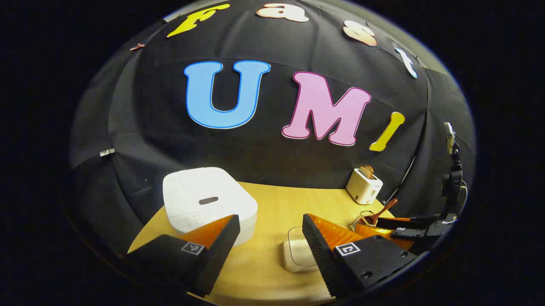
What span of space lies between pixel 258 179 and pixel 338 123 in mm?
478

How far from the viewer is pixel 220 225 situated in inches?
4.46

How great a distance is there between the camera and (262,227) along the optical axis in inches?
17.40

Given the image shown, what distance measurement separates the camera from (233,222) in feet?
0.418

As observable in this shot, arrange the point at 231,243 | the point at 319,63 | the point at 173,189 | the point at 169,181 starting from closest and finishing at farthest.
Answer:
the point at 231,243 → the point at 173,189 → the point at 169,181 → the point at 319,63

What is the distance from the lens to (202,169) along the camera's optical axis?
0.444m

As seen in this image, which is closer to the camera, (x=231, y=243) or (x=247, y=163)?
(x=231, y=243)

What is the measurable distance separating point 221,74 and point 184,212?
50.1cm

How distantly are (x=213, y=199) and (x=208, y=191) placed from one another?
0.036m

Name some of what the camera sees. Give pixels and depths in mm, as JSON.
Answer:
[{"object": "counter", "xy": [273, 204], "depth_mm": 583}, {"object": "closed white rice cooker", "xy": [204, 200], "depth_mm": 302}]

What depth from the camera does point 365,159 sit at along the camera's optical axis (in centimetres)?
60.9

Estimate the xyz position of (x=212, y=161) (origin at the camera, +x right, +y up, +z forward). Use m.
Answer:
(-0.284, -0.025, 0.600)

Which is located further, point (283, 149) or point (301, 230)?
point (283, 149)

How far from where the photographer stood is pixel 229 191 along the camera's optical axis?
14.18 inches

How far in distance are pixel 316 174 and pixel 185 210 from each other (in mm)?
596

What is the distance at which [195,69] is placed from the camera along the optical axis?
0.351m

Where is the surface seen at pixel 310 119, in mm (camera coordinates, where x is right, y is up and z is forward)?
(144, 164, 493)

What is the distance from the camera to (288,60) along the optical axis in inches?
14.39
